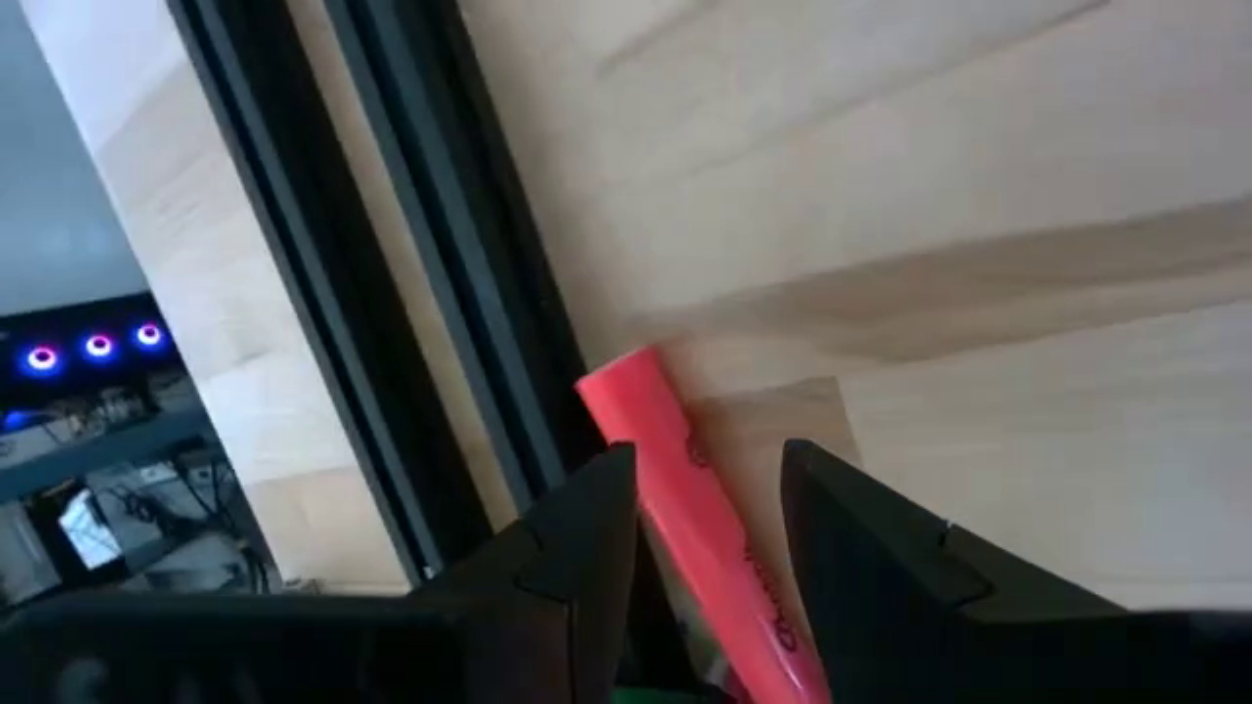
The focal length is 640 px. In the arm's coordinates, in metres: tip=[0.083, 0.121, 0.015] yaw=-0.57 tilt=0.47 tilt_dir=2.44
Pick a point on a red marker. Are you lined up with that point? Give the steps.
Red marker: pixel (683, 513)
Spot straight below the gripper: (748, 406)
Gap right in the picture ≈ -0.011 m
Gap up in the picture ≈ -0.024 m
Picture right, in the arm's axes = (cos(yaw), sin(yaw)) = (cos(-0.57), sin(-0.57)) = (0.842, -0.540)
Picture up, in the arm's axes = (-sin(yaw), cos(yaw)) = (0.540, 0.842)
Move = gap right × picture right + gap up × picture up = -0.011 × (0.842, -0.540) + (-0.024) × (0.540, 0.842) = (-0.022, -0.014) m
Goal = tip + move = (0.083, 0.121) + (-0.022, -0.014) = (0.061, 0.107) m
Length of the move = √((-0.022)² + (-0.014)²) = 0.026 m
Lined up (within 0.02 m)? 0.026 ≥ 0.02, so no
